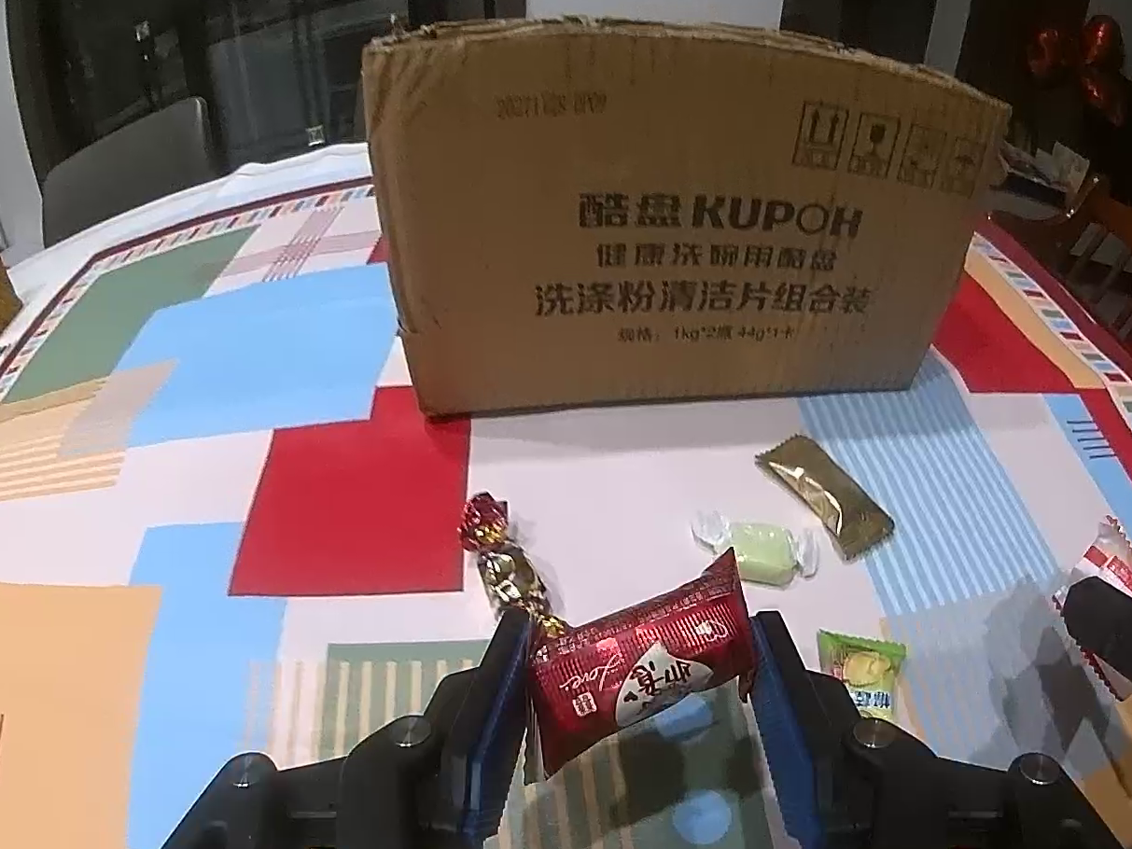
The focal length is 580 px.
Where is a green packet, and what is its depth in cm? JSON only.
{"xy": [868, 663], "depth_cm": 16.2}
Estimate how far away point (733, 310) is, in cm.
21.0
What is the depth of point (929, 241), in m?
0.19
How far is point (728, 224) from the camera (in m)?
0.18
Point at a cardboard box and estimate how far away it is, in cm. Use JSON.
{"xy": [613, 209], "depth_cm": 17.2}
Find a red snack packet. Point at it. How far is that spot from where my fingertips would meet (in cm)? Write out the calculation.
Where the fingertips would meet: pixel (639, 629), depth ~ 13.1 cm
Red snack packet: pixel (629, 663), depth ~ 10.4 cm
Forward = object depth - fingertip depth = 10.4 - 13.1 = -2.7 cm
Right of the fingertips ~ -0.2 cm
Down from the fingertips ~ 0.0 cm
Straight-line distance = sqrt(forward**2 + right**2 + down**2) = sqrt((-2.7)**2 + (-0.2)**2 + 0.0**2) = 2.7 cm
